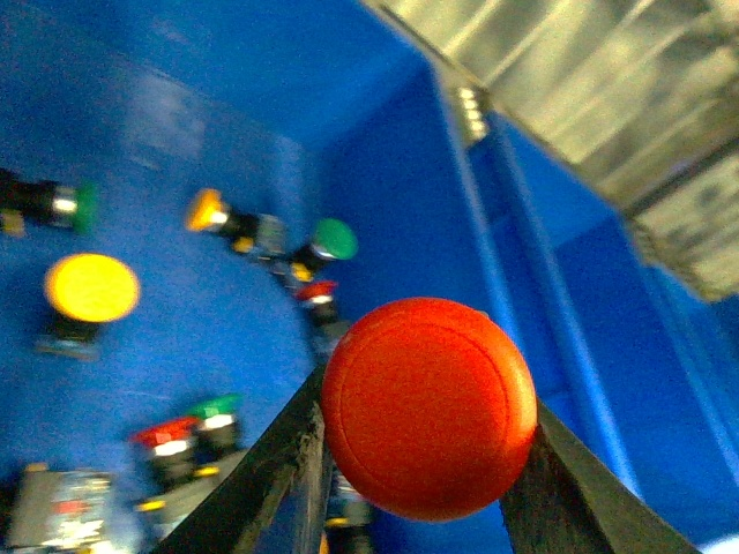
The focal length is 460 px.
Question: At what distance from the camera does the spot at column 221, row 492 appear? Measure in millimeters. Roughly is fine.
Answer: 64 mm.

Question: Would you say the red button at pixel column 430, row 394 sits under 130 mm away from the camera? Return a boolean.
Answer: True

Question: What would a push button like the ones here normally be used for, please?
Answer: Switching or controlling a machine

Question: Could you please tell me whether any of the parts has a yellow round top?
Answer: Yes, there is a part with a yellow round top on the left.

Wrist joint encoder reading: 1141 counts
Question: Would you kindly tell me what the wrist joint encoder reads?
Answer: 1141 counts

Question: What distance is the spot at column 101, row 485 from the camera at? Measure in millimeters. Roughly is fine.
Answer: 225 mm.

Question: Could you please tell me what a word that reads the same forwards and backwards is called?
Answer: A word that reads the same in both directions is called a palindrome.

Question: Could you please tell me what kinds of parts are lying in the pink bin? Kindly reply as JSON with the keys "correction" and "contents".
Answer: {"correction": "The bin is blue, not pink.", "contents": "small parts with coloured round caps"}

